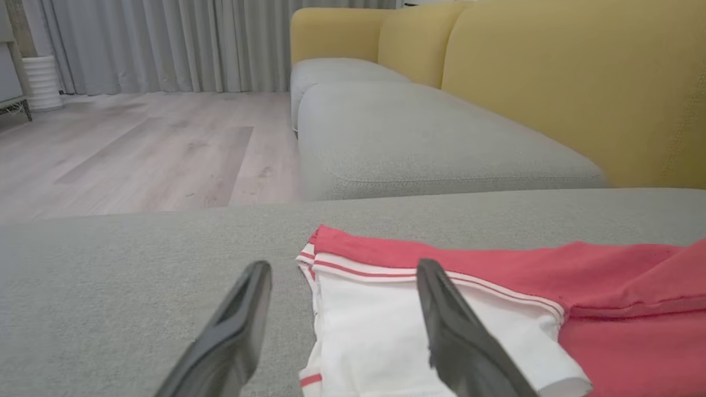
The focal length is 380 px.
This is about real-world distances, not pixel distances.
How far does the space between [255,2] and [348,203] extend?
3.405 m

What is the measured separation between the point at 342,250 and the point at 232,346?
0.211 metres

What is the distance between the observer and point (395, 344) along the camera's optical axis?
21.4 cm

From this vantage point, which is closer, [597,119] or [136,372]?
[136,372]

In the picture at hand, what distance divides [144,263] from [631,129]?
32.64 inches

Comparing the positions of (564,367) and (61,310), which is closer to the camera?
(564,367)

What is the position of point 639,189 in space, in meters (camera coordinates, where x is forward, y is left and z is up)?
(0.536, -0.406, 0.013)

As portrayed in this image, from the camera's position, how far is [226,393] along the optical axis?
0.218 ft

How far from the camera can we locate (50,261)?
0.308 metres

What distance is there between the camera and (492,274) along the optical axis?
0.270 m

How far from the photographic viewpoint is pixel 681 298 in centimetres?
24.3

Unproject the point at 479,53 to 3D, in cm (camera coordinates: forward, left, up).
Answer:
(132.4, -42.6, 48.4)

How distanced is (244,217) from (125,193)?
3.958 ft

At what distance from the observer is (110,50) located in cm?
326.3

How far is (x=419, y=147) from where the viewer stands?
2.313 ft

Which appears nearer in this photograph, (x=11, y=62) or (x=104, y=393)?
(x=104, y=393)

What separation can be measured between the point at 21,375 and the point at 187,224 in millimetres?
201

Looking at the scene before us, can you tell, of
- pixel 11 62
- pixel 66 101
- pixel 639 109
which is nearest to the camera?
pixel 639 109

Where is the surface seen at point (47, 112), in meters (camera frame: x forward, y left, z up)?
(2.602, 2.163, 0.613)

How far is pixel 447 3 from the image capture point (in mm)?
1743

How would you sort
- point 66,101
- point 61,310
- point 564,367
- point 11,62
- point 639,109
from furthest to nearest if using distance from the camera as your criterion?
1. point 66,101
2. point 11,62
3. point 639,109
4. point 61,310
5. point 564,367

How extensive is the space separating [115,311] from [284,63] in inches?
139.36

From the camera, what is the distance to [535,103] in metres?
1.002
